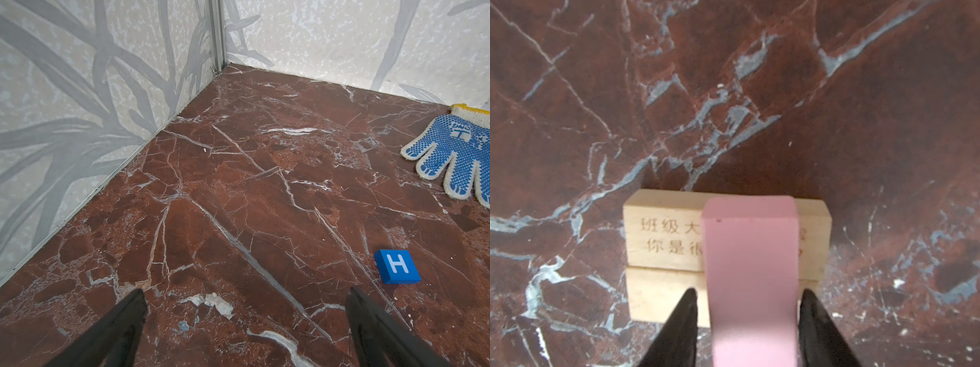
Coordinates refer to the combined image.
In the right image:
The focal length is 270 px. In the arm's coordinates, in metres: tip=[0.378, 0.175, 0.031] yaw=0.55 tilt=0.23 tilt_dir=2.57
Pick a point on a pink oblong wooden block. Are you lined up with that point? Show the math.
Pink oblong wooden block: pixel (751, 259)
Spot straight below the gripper: (742, 301)
Offset right in the image ≈ 0.004 m
Offset up in the image ≈ 0.022 m
Image right, in the arm's axes = (cos(yaw), sin(yaw)) = (cos(0.55), sin(0.55)) = (0.853, 0.523)
Image up, in the arm's axes = (-sin(yaw), cos(yaw)) = (-0.523, 0.853)
Move = offset right · image right + offset up · image up = 0.004 · (0.853, 0.523) + 0.022 · (-0.523, 0.853) = (-0.008, 0.021) m
Target = tip + move = (0.378, 0.175) + (-0.008, 0.021) = (0.370, 0.196) m
Length of the move = √((-0.008)² + 0.021²) = 0.022 m
Lined up (within 0.02 m)? 0.022 ≥ 0.02, so no
